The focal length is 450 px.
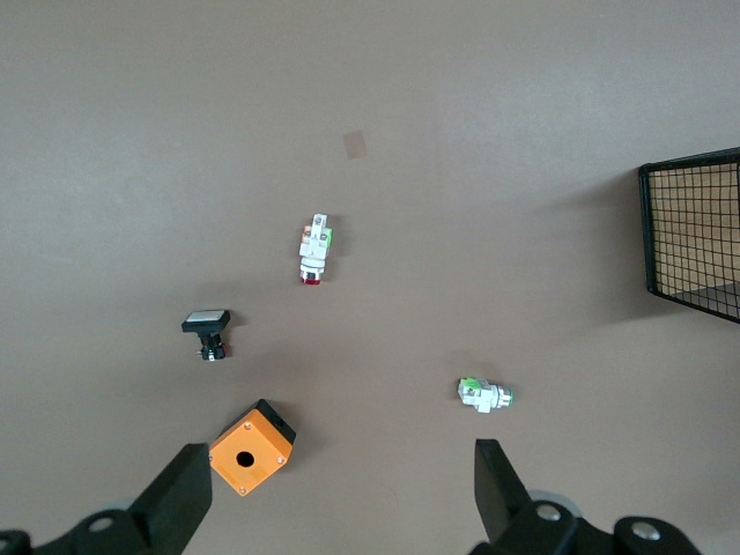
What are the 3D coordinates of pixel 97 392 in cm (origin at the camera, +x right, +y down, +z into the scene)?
(-36.4, 14.5, 58.7)

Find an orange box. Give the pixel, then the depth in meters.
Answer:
(252,448), 0.527 meters

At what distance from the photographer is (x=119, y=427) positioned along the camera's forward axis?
59.6cm

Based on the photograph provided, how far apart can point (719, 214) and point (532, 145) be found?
200mm

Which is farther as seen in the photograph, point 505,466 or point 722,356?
point 722,356

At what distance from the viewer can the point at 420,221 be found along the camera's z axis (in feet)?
1.770

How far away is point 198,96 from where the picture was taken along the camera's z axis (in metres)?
0.516

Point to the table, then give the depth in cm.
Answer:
[334,493], 61.1 cm

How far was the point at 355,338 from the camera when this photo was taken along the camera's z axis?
22.39 inches

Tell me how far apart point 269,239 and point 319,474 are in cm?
32.3

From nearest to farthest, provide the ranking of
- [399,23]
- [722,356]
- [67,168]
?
[399,23] < [67,168] < [722,356]

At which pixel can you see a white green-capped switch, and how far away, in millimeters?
(482, 393), 544 millimeters

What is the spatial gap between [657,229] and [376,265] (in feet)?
1.099

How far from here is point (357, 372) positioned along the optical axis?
0.578 meters

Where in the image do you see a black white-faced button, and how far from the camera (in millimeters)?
(207, 332), 535 millimeters

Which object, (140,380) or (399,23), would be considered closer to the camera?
(399,23)

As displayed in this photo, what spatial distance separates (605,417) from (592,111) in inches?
15.19

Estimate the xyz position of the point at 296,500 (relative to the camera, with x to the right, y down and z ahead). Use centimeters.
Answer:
(-10.6, 29.9, 61.4)

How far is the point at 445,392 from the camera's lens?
58.1 centimetres

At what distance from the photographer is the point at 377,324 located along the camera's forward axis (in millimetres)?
565

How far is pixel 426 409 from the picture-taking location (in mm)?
586
